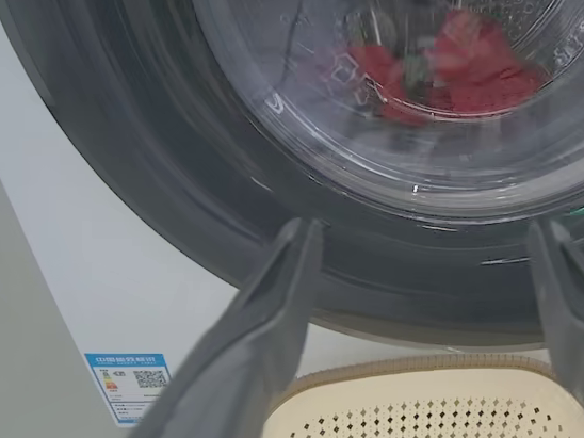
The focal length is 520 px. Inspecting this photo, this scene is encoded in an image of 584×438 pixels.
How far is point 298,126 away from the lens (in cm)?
36.0

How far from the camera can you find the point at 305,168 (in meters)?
0.351

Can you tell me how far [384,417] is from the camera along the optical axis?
0.465 metres

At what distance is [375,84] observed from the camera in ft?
1.294

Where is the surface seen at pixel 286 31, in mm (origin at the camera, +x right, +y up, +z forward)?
(-4, 125, 353)

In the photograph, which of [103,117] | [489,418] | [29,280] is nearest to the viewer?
[103,117]

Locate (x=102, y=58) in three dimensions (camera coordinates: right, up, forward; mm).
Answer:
(-97, 85, 302)

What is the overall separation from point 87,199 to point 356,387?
0.250 metres

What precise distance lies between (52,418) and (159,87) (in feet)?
1.437

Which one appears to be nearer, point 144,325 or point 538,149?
point 538,149

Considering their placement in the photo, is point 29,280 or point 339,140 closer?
point 339,140

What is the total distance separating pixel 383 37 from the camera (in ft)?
1.237

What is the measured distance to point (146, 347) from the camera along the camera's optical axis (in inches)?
18.81

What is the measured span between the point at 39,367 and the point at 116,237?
34.1 cm

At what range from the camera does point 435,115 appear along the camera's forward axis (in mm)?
392

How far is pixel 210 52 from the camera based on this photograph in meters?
0.334

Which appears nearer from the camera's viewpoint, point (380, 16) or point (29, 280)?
point (380, 16)

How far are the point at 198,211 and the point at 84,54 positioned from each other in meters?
0.105

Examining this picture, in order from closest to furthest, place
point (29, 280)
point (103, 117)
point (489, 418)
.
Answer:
point (103, 117)
point (489, 418)
point (29, 280)

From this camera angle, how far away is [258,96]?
0.351m

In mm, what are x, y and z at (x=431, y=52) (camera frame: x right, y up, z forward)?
(104, 127, 380)

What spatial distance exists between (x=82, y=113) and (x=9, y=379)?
45.6 cm
